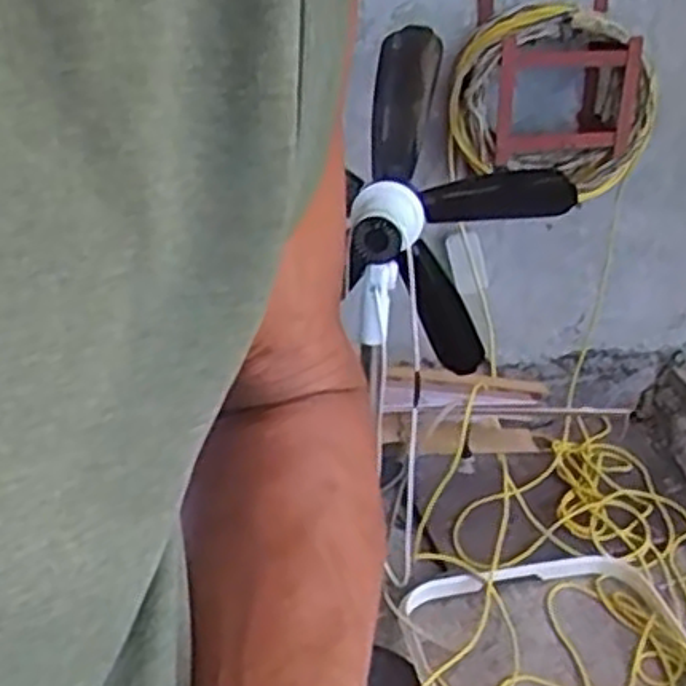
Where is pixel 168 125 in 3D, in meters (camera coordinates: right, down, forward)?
(-0.038, -0.047, 0.201)

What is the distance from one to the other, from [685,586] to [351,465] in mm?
1452

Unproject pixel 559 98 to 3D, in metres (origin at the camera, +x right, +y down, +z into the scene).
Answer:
(0.365, -0.413, 1.557)

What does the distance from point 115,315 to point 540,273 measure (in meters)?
1.59

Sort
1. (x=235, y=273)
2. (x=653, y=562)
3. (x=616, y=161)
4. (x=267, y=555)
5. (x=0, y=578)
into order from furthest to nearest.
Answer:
(x=653, y=562) → (x=616, y=161) → (x=267, y=555) → (x=235, y=273) → (x=0, y=578)

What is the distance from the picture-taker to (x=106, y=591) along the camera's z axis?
0.22 meters

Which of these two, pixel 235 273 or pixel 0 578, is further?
pixel 235 273

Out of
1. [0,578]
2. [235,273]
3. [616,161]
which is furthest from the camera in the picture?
[616,161]

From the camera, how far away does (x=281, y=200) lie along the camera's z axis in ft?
0.71

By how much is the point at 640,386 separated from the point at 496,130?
0.73 metres

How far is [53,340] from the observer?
7.61 inches

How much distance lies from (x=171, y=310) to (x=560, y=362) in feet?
5.55

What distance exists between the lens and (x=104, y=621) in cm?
22.3

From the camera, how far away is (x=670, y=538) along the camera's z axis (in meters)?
1.69

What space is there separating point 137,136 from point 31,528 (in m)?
0.09

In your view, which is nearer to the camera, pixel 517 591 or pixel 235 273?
pixel 235 273

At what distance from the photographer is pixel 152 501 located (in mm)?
230

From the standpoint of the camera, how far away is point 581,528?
1697 millimetres

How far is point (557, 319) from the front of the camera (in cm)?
175.6

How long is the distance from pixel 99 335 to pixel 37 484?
0.03 metres

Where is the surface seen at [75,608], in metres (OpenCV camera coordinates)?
(-0.061, 0.061, 0.217)

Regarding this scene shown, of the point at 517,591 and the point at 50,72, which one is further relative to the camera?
the point at 517,591

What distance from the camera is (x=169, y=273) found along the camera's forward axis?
0.21m
